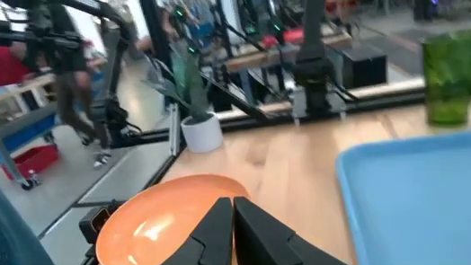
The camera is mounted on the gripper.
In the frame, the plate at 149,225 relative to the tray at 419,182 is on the left.
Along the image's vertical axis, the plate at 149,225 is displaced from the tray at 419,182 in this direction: down.
